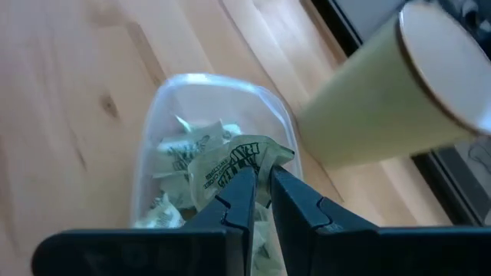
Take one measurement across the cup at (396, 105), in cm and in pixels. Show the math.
True size ≈ 8.5 cm
Edge pixels: (378, 32), (409, 153)
Size in pixels = √((409 - 378)² + (153 - 32)²) = 125 px
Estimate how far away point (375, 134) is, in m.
0.170
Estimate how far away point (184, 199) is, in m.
0.149
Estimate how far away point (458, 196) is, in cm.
27.4
